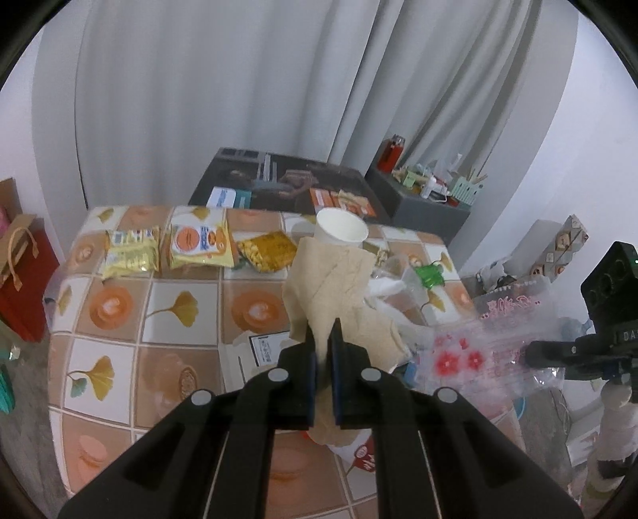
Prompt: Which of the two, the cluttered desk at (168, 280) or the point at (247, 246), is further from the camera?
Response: The point at (247, 246)

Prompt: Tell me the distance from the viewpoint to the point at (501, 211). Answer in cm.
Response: 105.8 centimetres

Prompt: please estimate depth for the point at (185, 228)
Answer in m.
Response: 0.322 metres

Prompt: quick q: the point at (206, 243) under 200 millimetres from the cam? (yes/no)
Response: No

